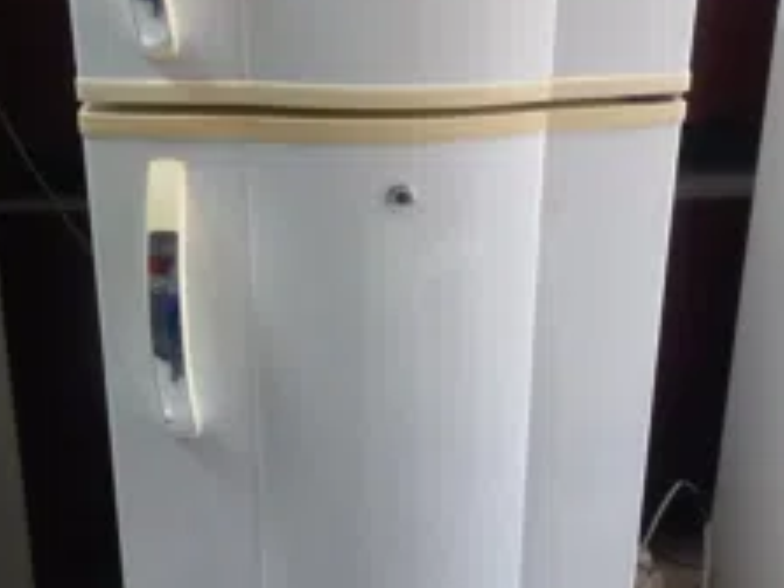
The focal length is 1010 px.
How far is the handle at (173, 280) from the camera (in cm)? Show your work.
Endpoints: (163, 158), (175, 431)
Real size ≈ 26.6 cm
Apparent size = √((175 − 163)² + (431 − 158)²) = 273 px
Distance from the camera = focal length × real size ÷ apparent size = 1010 × 26.6 ÷ 273 = 98.4 cm
